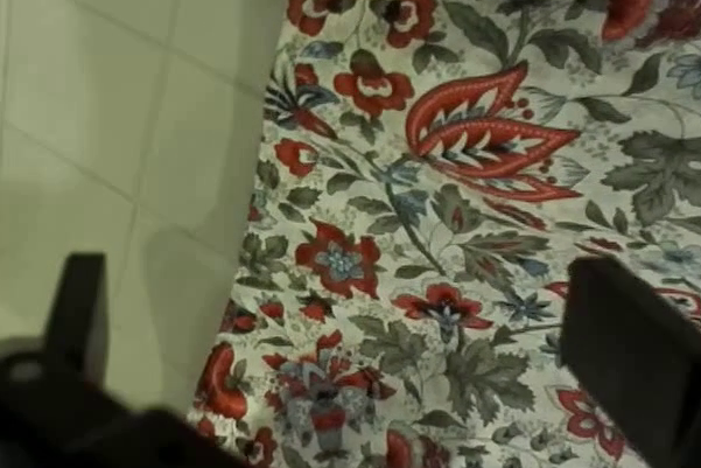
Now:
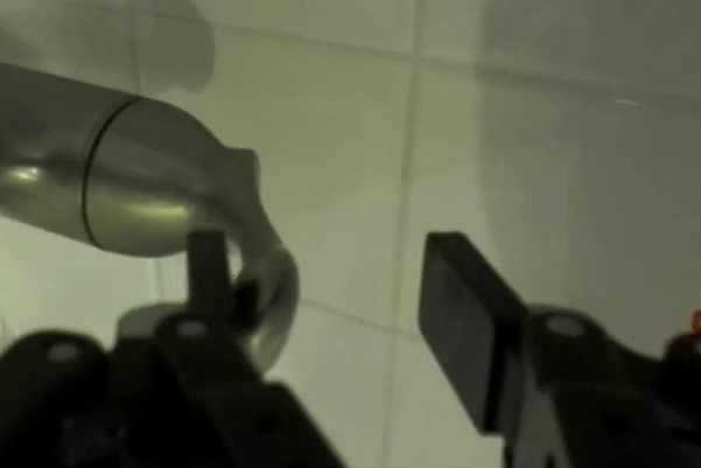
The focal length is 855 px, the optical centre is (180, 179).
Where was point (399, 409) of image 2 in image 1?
[162, 109]
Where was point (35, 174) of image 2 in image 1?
out of view
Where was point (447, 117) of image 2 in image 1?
out of view
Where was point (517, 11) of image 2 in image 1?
out of view
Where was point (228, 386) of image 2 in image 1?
on the gripper
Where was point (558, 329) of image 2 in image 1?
on the gripper
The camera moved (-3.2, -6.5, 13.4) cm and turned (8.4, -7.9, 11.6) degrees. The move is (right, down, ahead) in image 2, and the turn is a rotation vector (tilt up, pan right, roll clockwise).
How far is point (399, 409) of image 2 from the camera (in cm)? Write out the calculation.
In image 1: (162, 109)
Lens distortion: small
Without the rotation = (162, 109) rotated by (-8.4, 7.9, -11.6) degrees = (279, 227)
Shift in y = 227 − 409 = -182 px
Pixels from centre = 227 − 179 = 48 px
Depth = (focal length × move down − pixels from centre × move ahead) / shift = (855 × (-6.5) − 48 × 13.4) / (-182) = (-5557.5 − 643.2) / (-182) = -6200.7 / (-182) = 34.1 cm
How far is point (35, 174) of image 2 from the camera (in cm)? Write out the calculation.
In image 1: out of view, so can't triangulate
Estimated depth ≈ 26.3 cm
